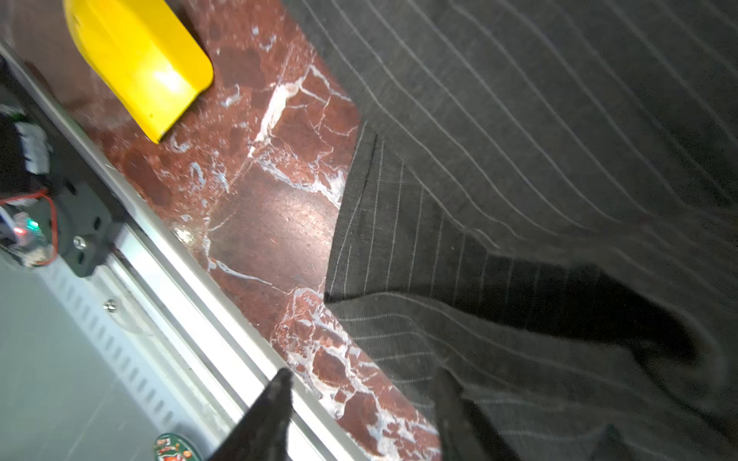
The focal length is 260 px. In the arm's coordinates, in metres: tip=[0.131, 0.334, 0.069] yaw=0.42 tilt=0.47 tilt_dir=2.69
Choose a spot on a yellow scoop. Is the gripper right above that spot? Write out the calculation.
Yellow scoop: pixel (134, 42)
Going straight down, the gripper lands at: (386, 317)
Error right in the picture ~ -0.147 m
Error up in the picture ~ 0.148 m
Picture right, in the arm's axes = (cos(yaw), sin(yaw)) = (cos(0.42), sin(0.42)) = (0.913, 0.408)
Picture up, in the arm's axes = (-sin(yaw), cos(yaw)) = (-0.408, 0.913)
Move = error right * picture right + error up * picture up = -0.147 * (0.913, 0.408) + 0.148 * (-0.408, 0.913) = (-0.195, 0.075) m
Target = tip + move = (0.131, 0.334) + (-0.195, 0.075) = (-0.064, 0.409) m
Length of the move = sqrt((-0.195)**2 + 0.075**2) = 0.209 m
Lined up (within 0.02 m)? 0.209 >= 0.02, so no
